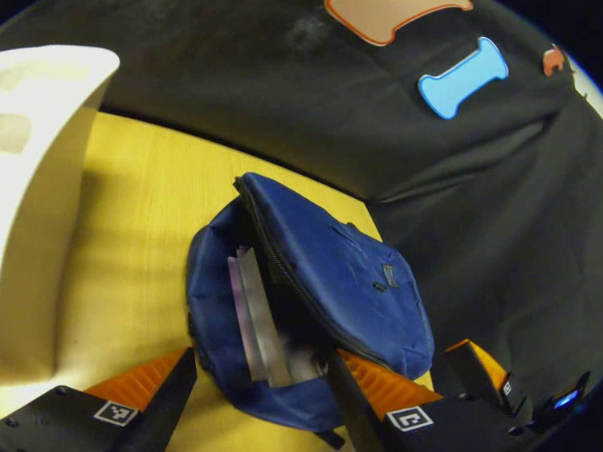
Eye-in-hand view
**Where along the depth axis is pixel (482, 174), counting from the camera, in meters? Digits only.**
0.372

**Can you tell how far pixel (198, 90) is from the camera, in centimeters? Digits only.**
31.7

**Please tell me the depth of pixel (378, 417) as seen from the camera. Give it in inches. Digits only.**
2.7

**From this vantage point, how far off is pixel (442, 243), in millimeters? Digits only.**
493

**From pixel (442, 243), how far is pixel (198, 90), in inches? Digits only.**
21.9

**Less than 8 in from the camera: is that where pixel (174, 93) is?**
No.

